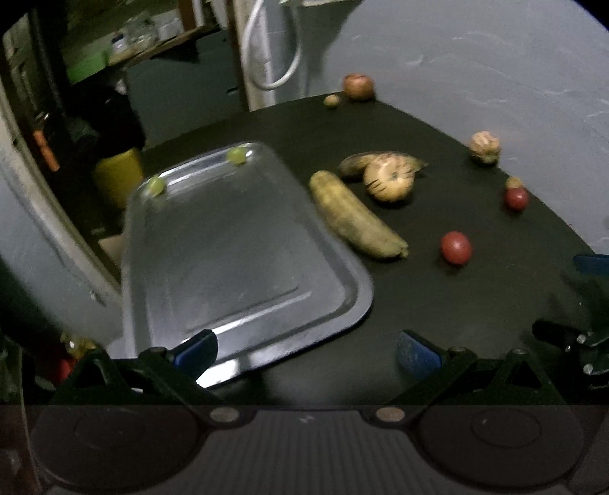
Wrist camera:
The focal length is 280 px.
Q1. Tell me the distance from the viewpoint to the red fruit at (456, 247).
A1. 23.3cm

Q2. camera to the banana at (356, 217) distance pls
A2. 24.4cm

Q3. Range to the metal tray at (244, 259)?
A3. 26.6cm

